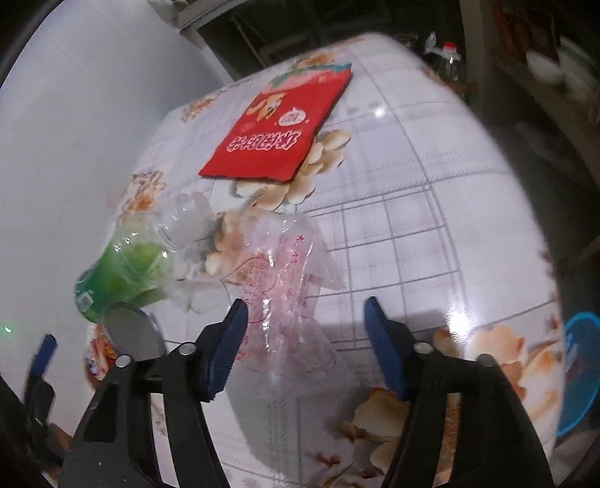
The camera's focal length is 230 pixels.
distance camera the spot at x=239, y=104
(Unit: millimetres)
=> 318
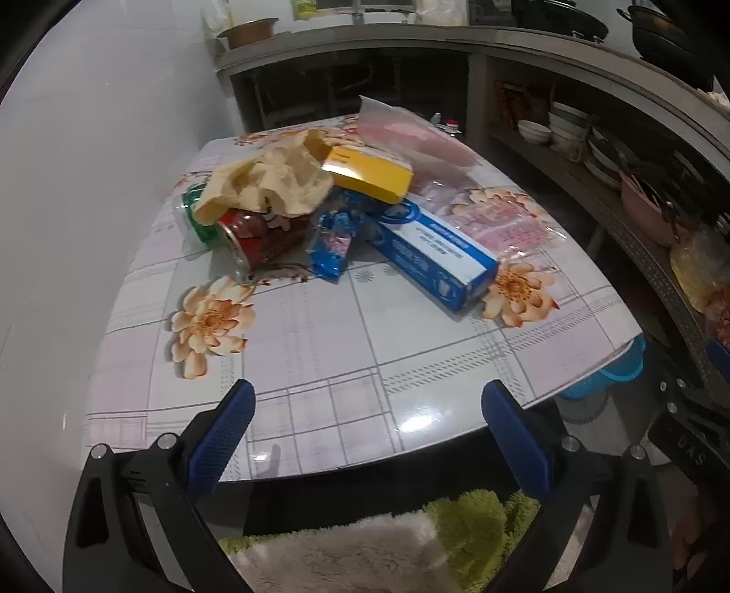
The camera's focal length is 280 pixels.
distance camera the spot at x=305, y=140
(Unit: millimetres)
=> 215
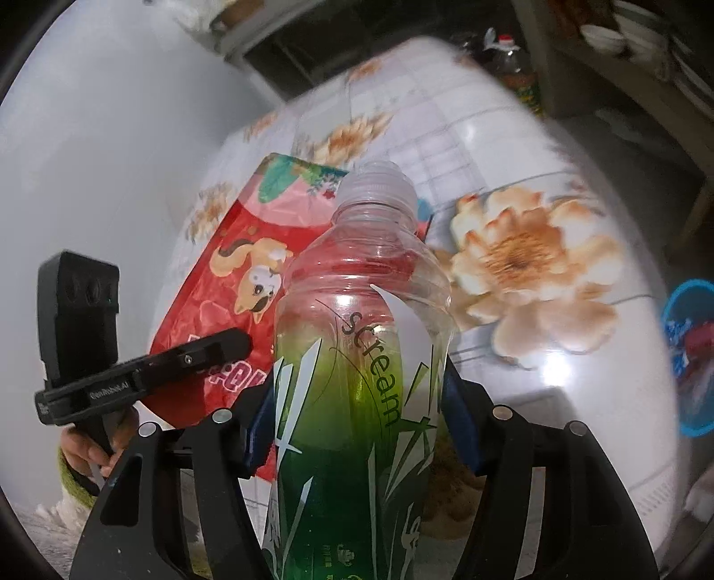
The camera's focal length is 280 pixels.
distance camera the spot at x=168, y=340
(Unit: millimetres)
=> 157
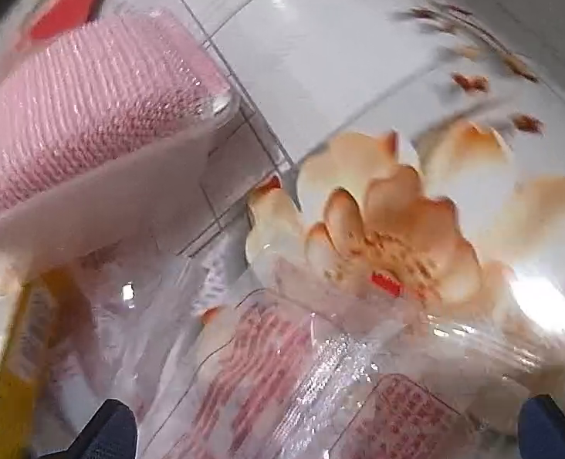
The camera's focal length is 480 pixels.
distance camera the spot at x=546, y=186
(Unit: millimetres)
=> 116
